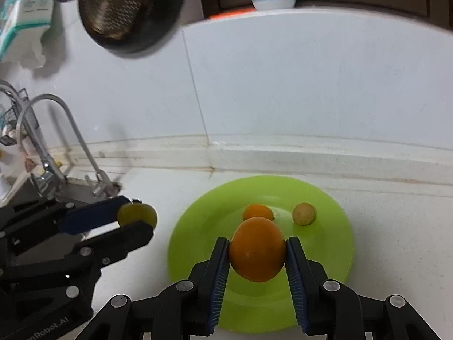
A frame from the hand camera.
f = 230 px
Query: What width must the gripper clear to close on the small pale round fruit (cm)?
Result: 2.9
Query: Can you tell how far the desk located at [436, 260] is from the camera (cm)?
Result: 20.4
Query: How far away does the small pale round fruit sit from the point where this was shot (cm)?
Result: 26.2
